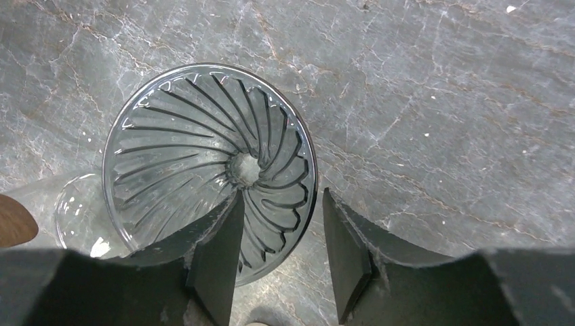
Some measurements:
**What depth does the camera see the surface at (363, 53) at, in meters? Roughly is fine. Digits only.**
0.21

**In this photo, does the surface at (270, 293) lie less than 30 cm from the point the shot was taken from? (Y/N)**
Y

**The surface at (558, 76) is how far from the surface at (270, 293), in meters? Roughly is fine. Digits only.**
0.25

